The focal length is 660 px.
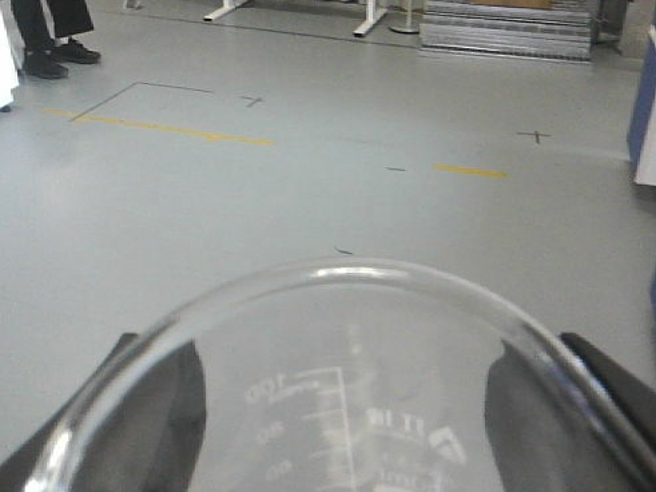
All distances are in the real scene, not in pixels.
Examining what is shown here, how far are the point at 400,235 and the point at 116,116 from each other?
4.961ft

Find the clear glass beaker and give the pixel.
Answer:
(352, 443)

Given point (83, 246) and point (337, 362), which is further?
point (83, 246)

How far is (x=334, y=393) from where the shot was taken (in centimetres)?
10.7

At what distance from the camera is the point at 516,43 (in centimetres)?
374.1

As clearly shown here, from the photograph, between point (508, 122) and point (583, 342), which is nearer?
point (583, 342)

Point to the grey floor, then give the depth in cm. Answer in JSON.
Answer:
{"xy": [193, 214], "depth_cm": 222.6}

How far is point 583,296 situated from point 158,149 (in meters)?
1.694

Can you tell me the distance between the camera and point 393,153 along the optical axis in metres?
2.647

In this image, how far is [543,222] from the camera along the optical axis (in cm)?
220.0

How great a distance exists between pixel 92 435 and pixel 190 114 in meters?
2.995

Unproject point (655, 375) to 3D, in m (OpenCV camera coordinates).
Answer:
(0.790, 0.311, 1.600)

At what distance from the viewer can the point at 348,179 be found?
2445mm

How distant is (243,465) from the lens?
107 mm

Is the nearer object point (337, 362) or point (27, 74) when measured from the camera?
point (337, 362)

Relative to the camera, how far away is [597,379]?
0.093m

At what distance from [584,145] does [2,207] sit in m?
2.236

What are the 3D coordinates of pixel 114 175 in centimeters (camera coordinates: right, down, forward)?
(-78.9, -26.2, 246.1)

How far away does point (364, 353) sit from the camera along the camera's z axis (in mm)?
107
